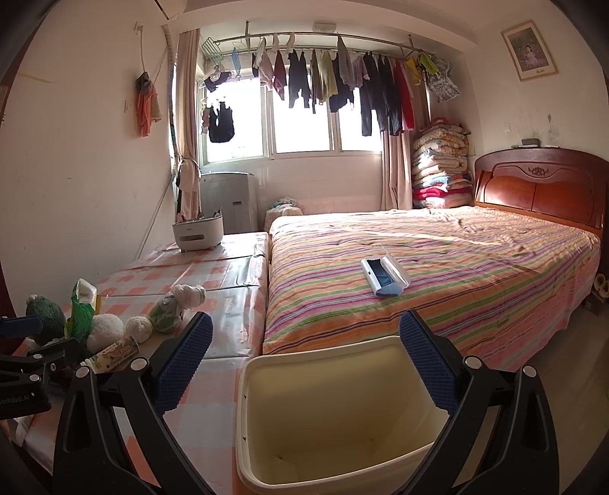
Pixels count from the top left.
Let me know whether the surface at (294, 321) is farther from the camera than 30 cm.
yes

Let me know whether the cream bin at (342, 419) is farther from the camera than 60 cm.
no

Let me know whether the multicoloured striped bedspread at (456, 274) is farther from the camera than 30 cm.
yes

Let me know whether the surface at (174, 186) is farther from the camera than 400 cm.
no

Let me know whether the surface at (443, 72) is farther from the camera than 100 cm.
yes

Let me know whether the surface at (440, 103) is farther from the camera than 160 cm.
yes

